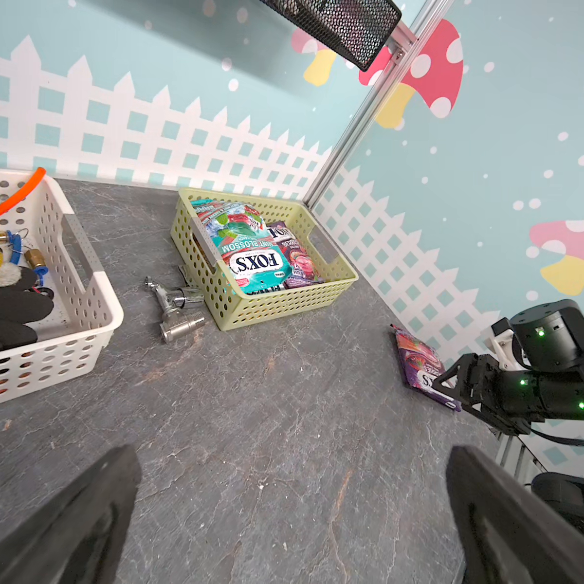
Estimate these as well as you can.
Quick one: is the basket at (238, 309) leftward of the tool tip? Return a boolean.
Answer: True
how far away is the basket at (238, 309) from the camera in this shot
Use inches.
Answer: 17.0 inches
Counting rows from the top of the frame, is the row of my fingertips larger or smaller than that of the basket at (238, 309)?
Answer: Larger
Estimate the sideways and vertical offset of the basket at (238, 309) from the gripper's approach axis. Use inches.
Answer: Left: 2.5 inches and down: 5.3 inches
